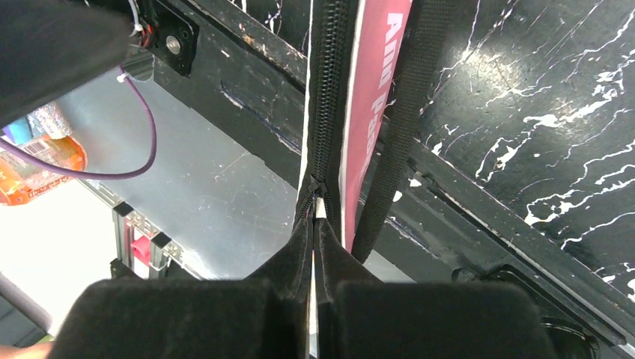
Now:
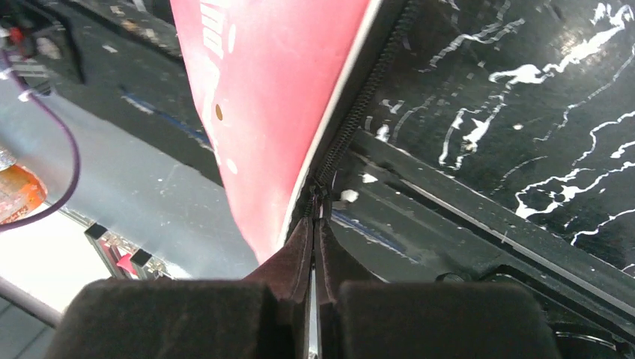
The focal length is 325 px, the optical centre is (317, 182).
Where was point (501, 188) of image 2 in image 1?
[517, 200]
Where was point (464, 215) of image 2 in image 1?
[482, 221]
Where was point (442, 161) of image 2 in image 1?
[477, 175]
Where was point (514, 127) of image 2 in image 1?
[534, 155]
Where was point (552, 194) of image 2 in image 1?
[552, 207]
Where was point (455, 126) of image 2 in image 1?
[493, 149]
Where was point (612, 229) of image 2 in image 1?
[591, 238]
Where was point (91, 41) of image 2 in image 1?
[211, 45]
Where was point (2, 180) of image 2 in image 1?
[56, 148]
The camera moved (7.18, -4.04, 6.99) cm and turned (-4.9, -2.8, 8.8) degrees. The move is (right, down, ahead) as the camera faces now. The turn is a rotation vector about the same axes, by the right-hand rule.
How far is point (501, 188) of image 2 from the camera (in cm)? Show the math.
In image 1: (517, 200)
Lens distortion: small
With the camera's turn undone = (517, 200) rotated by (4.9, 2.8, -8.8) degrees = (538, 139)
Parallax in y = 139 - 188 = -49 px
Pixels from centre = 139 - 182 = -43 px
Depth = (focal length * move down - pixels from centre * move ahead) / parallax = (325 * (-4.04) - (-43) * 6.99) / (-49) = (-1313 - (-300.57)) / (-49) = -1012.43 / (-49) = 20.7 cm
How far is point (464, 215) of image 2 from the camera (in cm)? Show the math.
In image 1: (482, 221)
Lens distortion: small
With the camera's turn undone = (482, 221) rotated by (4.9, 2.8, -8.8) degrees = (504, 166)
Parallax in y = 166 - 215 = -49 px
Pixels from centre = 166 - 182 = -16 px
Depth = (focal length * move down - pixels from centre * move ahead) / parallax = (325 * (-4.04) - (-16) * 6.99) / (-49) = (-1313 - (-111.84)) / (-49) = -1201.16 / (-49) = 24.5 cm
